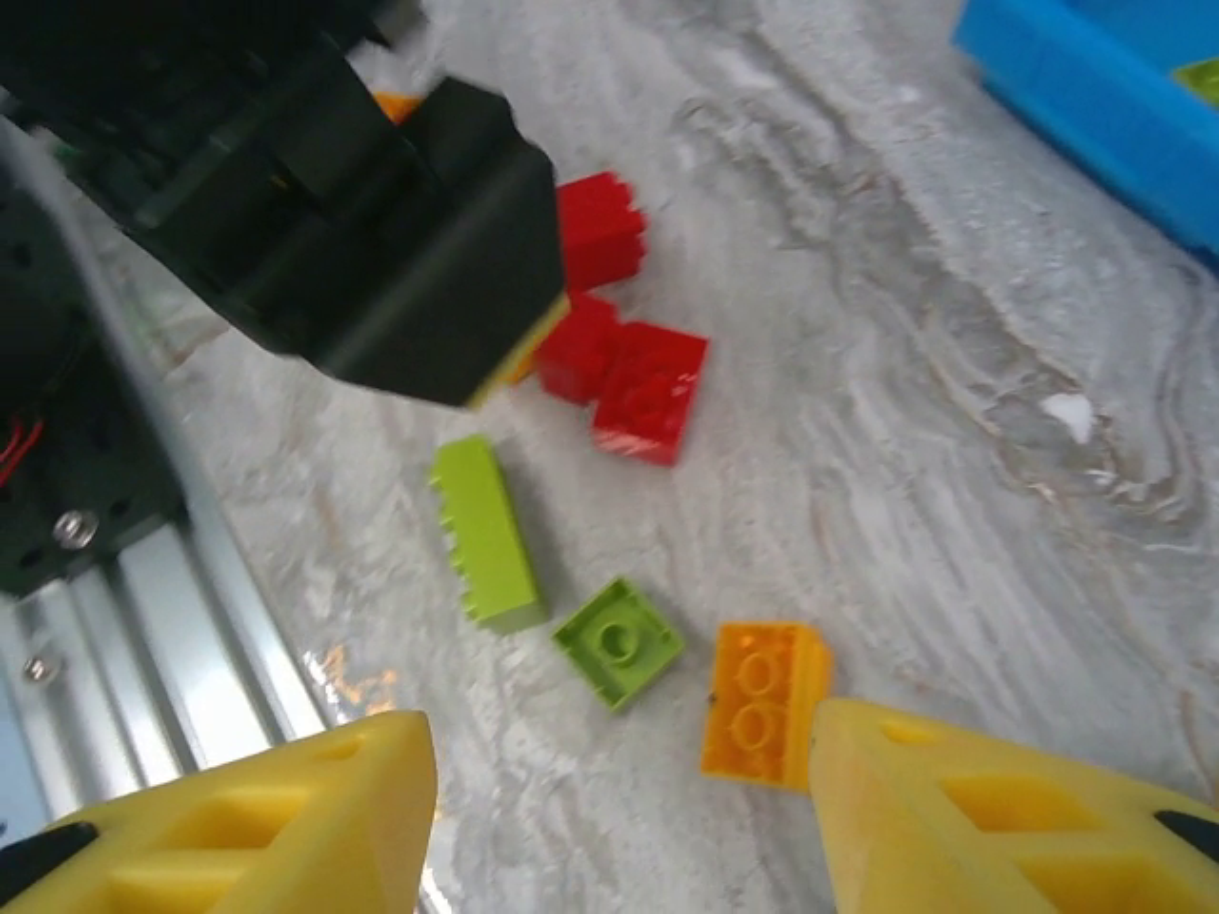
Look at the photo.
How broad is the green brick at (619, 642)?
31 mm
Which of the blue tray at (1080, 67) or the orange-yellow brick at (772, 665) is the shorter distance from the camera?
Going with the orange-yellow brick.
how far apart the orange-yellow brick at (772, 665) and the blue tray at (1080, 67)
Roughly 270 mm in a straight line.
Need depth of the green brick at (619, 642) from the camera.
Approximately 242 mm.
